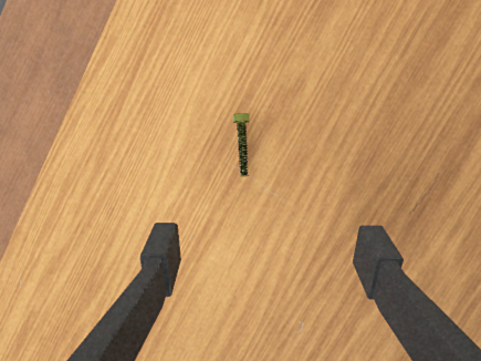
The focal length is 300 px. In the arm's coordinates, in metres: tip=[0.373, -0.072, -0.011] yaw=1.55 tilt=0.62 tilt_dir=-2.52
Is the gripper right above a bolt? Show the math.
Bolt: at (242, 141)
Where the gripper would land if it went straight down: (288, 229)
Error right in the image ≈ -0.025 m
Error up in the image ≈ 0.050 m
Image right, in the arm's axes = (cos(yaw), sin(yaw)) = (cos(1.55), sin(1.55)) = (0.021, 1.000)
Image up, in the arm's axes = (-sin(yaw), cos(yaw)) = (-1.000, 0.021)
Move = error right · image right + error up · image up = -0.025 · (0.021, 1.000) + 0.050 · (-1.000, 0.021) = (-0.051, -0.024) m
Target = tip + move = (0.373, -0.072) + (-0.051, -0.024) = (0.322, -0.096) m
Length of the move = √((-0.051)² + (-0.024)²) = 0.056 m
Lined up (within 0.02 m)? 0.056 ≥ 0.02, so no
